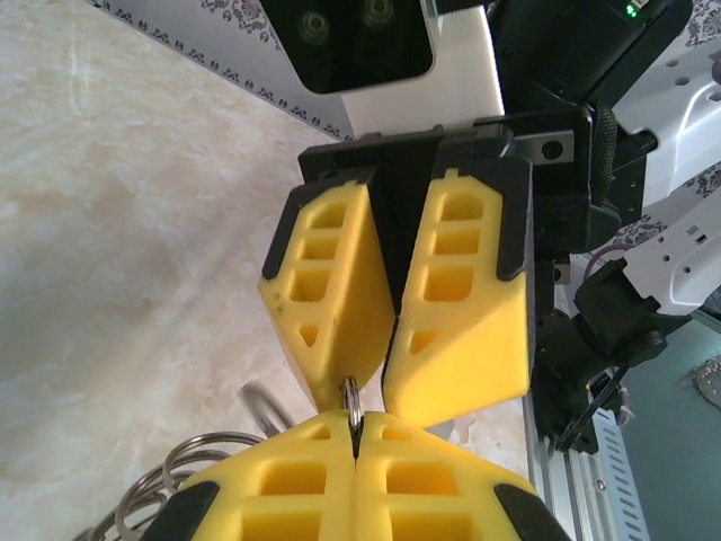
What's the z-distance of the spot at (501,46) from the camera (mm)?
181mm
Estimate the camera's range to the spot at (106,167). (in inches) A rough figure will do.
16in
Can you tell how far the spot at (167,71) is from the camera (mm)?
557mm
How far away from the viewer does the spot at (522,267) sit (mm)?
93mm
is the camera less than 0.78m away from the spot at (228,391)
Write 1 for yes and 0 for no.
1
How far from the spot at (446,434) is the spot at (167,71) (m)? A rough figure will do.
0.54m
